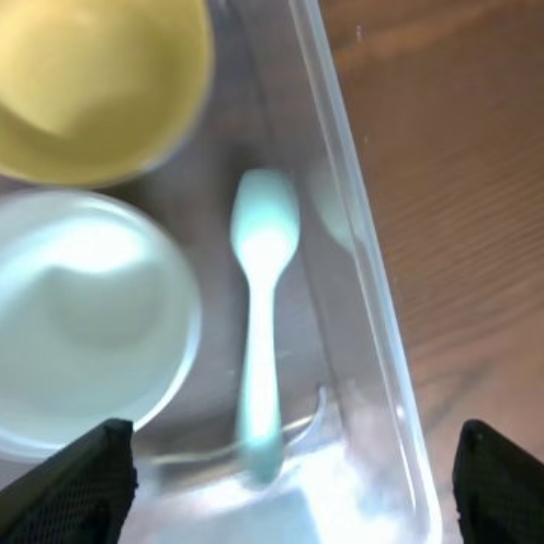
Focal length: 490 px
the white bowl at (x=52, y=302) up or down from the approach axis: down
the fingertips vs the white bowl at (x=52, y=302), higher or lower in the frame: lower
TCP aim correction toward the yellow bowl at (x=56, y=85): left by 11.1cm, then up by 5.0cm
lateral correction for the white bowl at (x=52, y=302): left
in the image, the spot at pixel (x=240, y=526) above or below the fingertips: below
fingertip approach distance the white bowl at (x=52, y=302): 15.3cm
